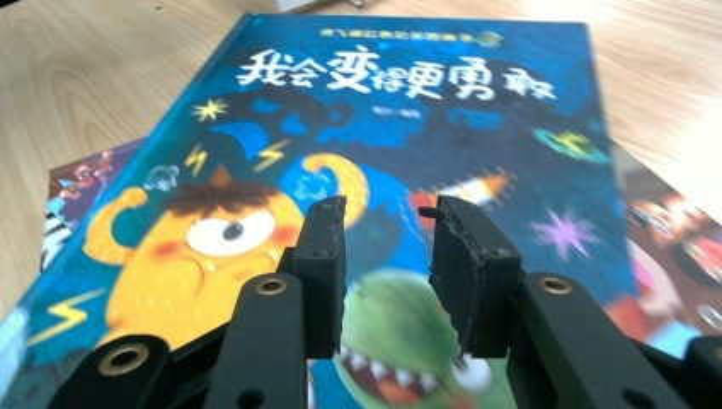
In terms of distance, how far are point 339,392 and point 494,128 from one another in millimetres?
126

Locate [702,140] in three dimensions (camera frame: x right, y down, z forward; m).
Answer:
(0.176, -0.033, 0.189)

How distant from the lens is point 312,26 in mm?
236

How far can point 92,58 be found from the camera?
0.299m

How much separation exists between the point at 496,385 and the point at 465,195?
0.070m

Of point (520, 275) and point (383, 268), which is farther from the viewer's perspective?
point (383, 268)

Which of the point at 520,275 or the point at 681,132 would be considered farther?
the point at 681,132

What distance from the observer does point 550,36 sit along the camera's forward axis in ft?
0.672

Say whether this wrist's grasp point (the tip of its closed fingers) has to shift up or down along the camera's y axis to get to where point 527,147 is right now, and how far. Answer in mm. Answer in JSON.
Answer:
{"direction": "up", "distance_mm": 31}

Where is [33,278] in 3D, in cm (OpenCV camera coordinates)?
(-16.1, 3.7, 18.1)

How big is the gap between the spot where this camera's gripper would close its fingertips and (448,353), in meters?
0.044

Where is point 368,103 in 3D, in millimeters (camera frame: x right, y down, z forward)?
(4, -51, 186)

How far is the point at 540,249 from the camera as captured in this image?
131 millimetres

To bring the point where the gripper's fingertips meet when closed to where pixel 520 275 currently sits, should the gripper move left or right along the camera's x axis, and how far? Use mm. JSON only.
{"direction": "right", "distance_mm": 23}

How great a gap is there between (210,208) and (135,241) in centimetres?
3.2

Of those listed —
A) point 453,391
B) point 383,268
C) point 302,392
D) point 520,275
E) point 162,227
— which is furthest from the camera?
point 162,227

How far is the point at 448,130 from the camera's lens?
0.556 ft

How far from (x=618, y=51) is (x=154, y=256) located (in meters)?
0.290

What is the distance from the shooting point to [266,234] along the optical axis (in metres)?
0.146

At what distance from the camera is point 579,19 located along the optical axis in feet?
0.860

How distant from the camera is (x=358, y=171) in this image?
0.161 meters

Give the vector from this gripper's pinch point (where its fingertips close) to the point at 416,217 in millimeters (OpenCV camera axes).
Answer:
(13, -1, 32)

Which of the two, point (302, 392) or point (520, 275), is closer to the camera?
point (302, 392)

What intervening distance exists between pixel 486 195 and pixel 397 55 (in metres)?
0.105

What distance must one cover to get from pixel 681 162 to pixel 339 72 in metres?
0.180

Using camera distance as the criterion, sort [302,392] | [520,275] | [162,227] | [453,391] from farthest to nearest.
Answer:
[162,227], [453,391], [520,275], [302,392]

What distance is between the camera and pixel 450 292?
8.8 cm
